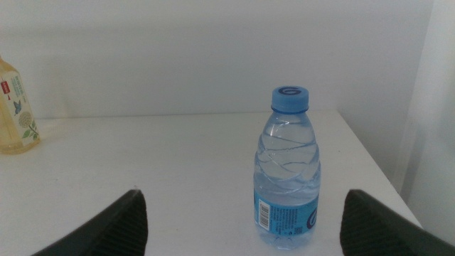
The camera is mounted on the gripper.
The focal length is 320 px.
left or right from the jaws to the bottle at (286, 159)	Right
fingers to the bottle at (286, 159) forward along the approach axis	15.0 cm
